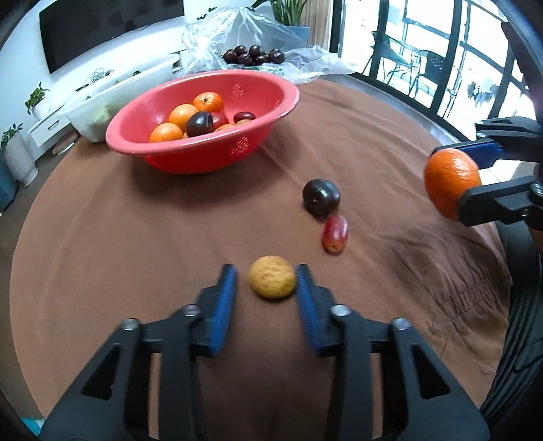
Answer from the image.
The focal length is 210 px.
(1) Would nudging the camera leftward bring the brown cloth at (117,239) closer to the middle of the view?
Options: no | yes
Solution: yes
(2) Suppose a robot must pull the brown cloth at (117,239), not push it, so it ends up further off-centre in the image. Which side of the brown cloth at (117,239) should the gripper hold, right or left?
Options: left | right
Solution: left
